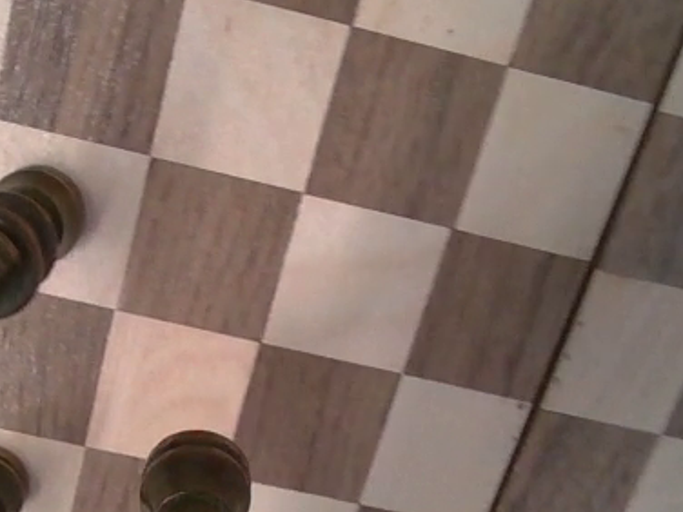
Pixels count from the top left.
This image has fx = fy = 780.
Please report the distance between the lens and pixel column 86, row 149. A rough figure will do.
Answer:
approx. 14 cm
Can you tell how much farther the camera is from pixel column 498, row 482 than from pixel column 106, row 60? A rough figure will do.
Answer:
approx. 3 cm
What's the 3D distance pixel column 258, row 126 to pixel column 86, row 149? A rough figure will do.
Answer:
approx. 3 cm
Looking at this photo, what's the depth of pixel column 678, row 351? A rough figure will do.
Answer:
approx. 17 cm
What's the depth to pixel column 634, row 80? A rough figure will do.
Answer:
approx. 16 cm
